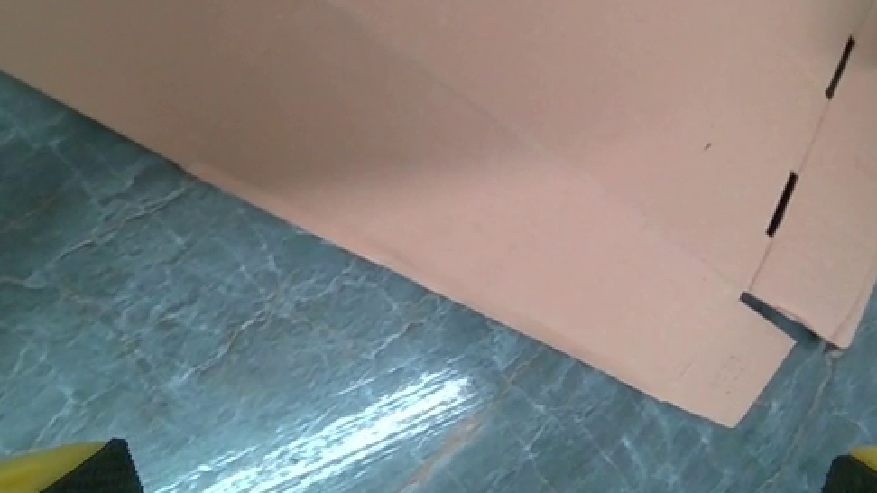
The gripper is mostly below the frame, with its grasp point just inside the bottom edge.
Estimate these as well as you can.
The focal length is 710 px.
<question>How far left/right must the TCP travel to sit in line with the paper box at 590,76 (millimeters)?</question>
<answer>Approximately 26 millimeters to the right.</answer>
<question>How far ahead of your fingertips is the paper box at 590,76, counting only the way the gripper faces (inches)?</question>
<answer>3.8 inches more.</answer>
